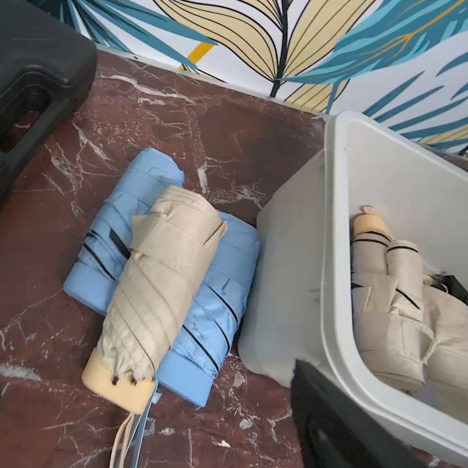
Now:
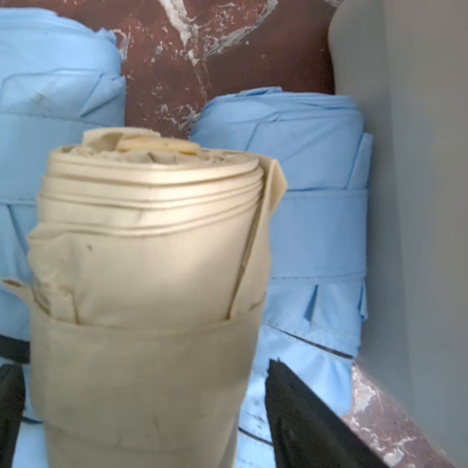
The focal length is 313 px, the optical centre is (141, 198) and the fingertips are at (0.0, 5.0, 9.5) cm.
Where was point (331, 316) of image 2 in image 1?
[231, 292]
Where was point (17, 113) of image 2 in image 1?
[153, 178]
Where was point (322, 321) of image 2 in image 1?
[227, 293]
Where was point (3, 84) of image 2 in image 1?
[150, 168]
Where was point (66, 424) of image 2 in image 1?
[149, 251]
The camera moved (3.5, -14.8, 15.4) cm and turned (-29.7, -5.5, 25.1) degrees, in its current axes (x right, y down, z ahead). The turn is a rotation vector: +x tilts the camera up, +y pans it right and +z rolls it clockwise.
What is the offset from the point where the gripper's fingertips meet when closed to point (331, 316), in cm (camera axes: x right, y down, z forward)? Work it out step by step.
Match in image 1: (231, 292)
Lens distortion: small
With the camera's turn undone = (231, 292) rotated by (29.7, 5.5, -25.1) degrees = (263, 74)
Parallax in y = 74 − 316 = -242 px
Pixels from centre = 74 − 198 = -124 px
Depth = (focal length × move down − pixels from centre × move ahead) / parallax = (313 × (-14.8) − (-124) × 15.4) / (-242) = (-4632.4 − (-1909.6)) / (-242) = -2722.8 / (-242) = 11.3 cm
Right of the camera ≈ 6.9 cm
Down from the camera ≈ 4.0 cm
Offset = (right, down, depth) − fingertips = (6.9, 4.0, 11.3) − (0.0, 5.0, 9.5) = (6.9, -1.0, 1.8) cm
If I closed now, would that point be between the fingertips? no
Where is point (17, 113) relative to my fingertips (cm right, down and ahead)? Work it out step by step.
Match in image 1: (153, 178)
Lens distortion: small
With the camera's turn undone = (153, 178) rotated by (29.7, 5.5, -25.1) degrees = (136, -15)
Parallax in y = -15 − 113 = -128 px
Pixels from centre = -15 − 198 = -213 px
Depth = (focal length × move down − pixels from centre × move ahead) / parallax = (313 × (-14.8) − (-213) × 15.4) / (-128) = (-4632.4 − (-3280.2)) / (-128) = -1352.2 / (-128) = 10.6 cm
Right of the camera ≈ -4.1 cm
Down from the camera ≈ -2.7 cm
Offset = (right, down, depth) − fingertips = (-4.1, -2.7, 10.6) − (0.0, 5.0, 9.5) = (-4.1, -7.7, 1.1) cm
If I closed now, would that point be between the fingertips? no
